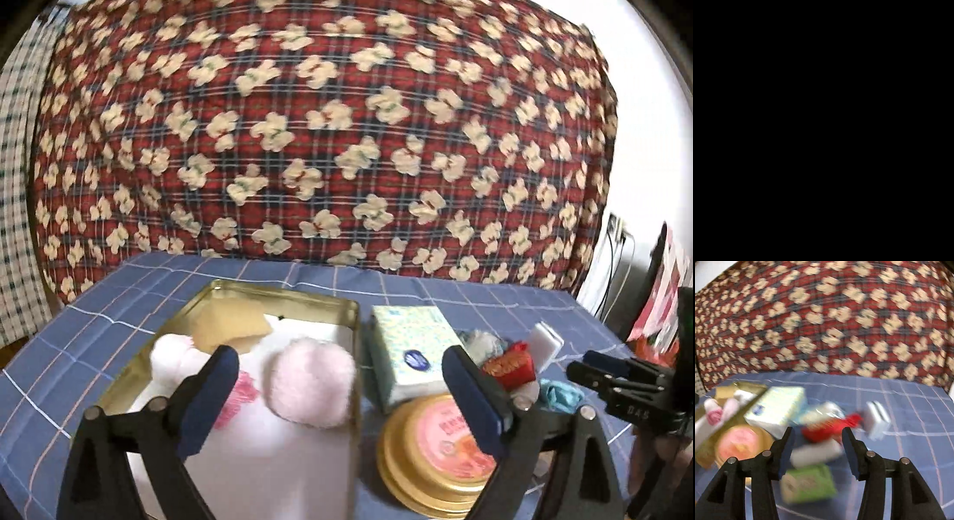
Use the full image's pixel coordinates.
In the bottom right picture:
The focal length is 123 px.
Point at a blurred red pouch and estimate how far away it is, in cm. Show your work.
Position in the image: (828, 430)
Edge pixels: (830, 419), (835, 439)
Apparent size = √((835 − 830)² + (439 − 419)²) = 21 px
Physical size ≈ 3.5 cm
Depth = focal length × physical size / apparent size = 123 × 3.5 / 21 = 20.5 cm
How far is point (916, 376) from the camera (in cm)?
39.3
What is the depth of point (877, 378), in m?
0.454
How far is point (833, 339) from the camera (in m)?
0.414
